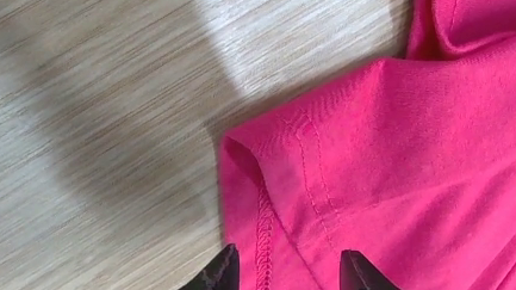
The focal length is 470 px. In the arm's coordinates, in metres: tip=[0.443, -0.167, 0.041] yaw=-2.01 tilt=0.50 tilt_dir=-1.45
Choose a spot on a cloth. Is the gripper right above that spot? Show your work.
Cloth: at (487, 164)
Going straight down, the gripper lands at: (268, 219)
Offset right in the image ≈ 0.081 m
Offset up in the image ≈ 0.011 m
Image right, in the arm's axes = (cos(yaw), sin(yaw)) = (cos(-2.01), sin(-2.01)) = (-0.425, -0.905)
Image up, in the arm's axes = (-sin(yaw), cos(yaw)) = (0.905, -0.425)
Move = offset right × image right + offset up × image up = 0.081 × (-0.425, -0.905) + 0.011 × (0.905, -0.425) = (-0.024, -0.078) m
Goal = tip + move = (0.443, -0.167) + (-0.024, -0.078) = (0.419, -0.245) m
Distance to move = √((-0.024)² + (-0.078)²) = 0.082 m
Lined up (within 0.02 m)? 0.082 ≥ 0.02, so no
